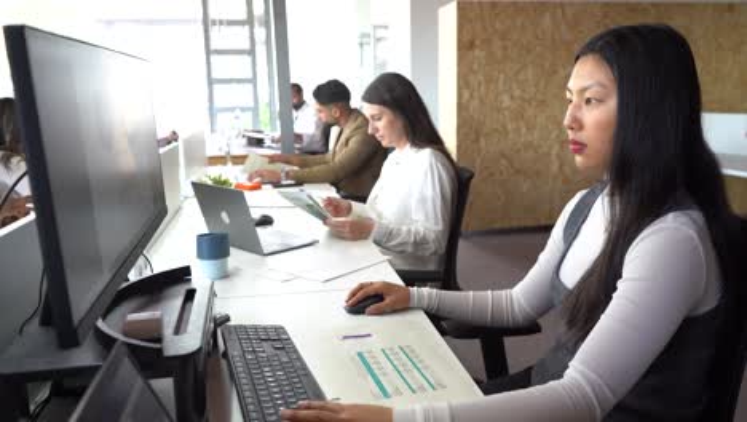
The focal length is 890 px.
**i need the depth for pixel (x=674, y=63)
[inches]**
Approx. 71.1 in.

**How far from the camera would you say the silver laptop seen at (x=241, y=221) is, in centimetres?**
Approx. 257.6 cm.

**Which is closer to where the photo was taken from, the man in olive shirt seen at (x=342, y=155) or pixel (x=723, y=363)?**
Pixel (x=723, y=363).

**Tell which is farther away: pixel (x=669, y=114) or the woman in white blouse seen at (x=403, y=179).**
The woman in white blouse seen at (x=403, y=179).

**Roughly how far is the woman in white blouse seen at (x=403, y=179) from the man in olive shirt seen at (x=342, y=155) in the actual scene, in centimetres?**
Approx. 118.7 cm.

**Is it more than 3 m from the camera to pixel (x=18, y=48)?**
No.

